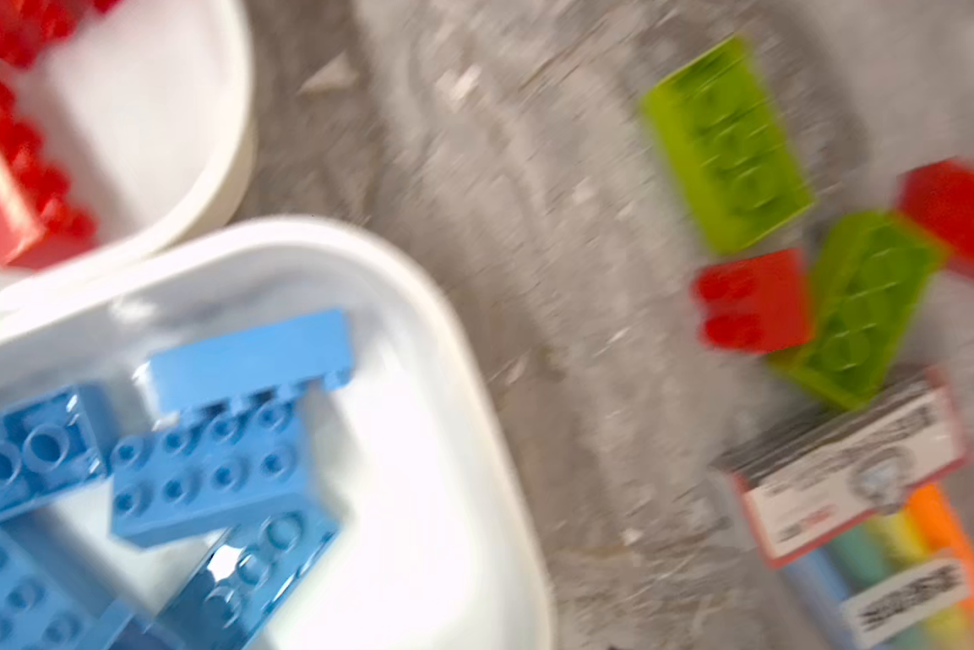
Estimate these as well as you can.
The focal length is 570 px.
### Measure longest side of the lime green plastic brick near column 709, row 111. Report lengths in cm. Digits only.
6.4

### Tell me the distance from the viewpoint to the blue brick near column 27, row 452. Report lengths in cm. Digits only.
18.5

### What is the Euclidean distance between the lime green plastic brick near column 709, row 111 and the blue brick near column 27, row 452 (cm)? Digits only.
26.0

